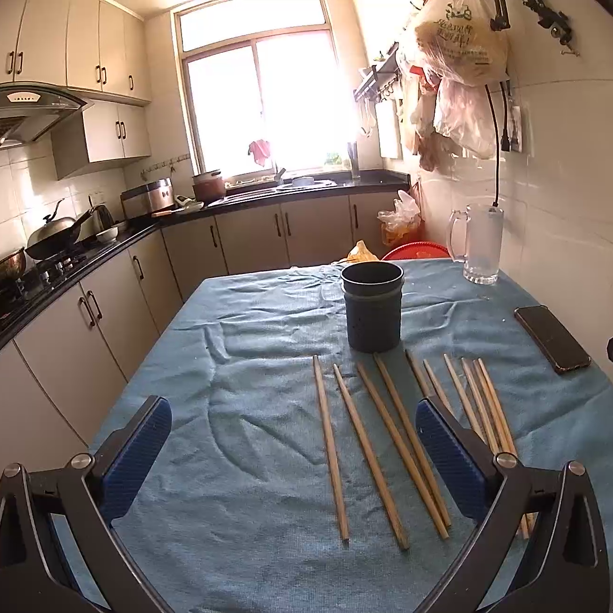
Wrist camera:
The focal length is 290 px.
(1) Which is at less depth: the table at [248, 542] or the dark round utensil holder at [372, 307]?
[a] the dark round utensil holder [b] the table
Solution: b
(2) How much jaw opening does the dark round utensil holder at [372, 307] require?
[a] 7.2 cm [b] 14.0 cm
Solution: a
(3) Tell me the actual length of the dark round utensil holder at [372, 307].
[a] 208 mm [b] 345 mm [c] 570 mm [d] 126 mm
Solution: d
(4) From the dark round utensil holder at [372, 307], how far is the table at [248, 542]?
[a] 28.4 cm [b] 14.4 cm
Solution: a
